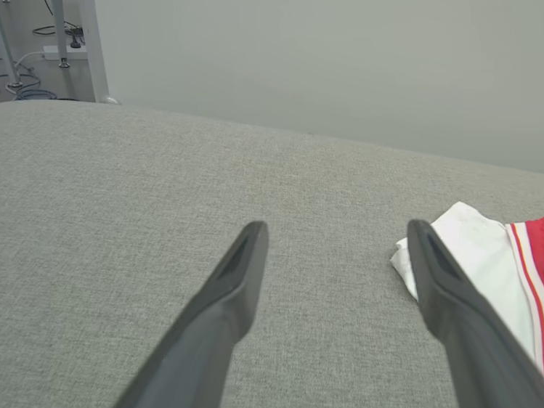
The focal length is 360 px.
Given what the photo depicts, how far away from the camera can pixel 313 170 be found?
346mm

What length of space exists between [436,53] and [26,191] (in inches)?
22.53

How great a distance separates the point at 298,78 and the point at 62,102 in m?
0.35

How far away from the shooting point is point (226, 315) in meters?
0.08

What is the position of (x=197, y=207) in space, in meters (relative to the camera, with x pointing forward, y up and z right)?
(0.282, -0.002, -0.056)

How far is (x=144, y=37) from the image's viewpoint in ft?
2.08

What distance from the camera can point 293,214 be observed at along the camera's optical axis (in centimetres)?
28.4

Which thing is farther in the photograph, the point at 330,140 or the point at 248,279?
the point at 330,140

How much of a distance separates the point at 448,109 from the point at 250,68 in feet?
1.17

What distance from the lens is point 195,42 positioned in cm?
62.0

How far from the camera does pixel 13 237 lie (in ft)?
0.81

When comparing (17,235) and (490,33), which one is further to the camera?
(490,33)

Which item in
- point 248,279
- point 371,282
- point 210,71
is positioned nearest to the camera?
point 248,279

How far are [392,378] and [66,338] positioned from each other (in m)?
0.17

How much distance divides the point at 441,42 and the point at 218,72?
1.242 ft

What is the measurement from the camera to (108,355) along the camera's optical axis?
0.19 meters

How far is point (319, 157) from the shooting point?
371 mm

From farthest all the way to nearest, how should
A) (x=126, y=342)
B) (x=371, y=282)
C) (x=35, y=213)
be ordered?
(x=35, y=213) → (x=371, y=282) → (x=126, y=342)

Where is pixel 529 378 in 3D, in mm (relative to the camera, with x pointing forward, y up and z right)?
(53, -30, 43)

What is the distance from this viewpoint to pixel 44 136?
14.09 inches

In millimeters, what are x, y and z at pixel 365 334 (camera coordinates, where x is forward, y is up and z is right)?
(203, -77, 55)

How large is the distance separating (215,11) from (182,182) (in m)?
0.40

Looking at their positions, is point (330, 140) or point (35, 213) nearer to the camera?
point (35, 213)
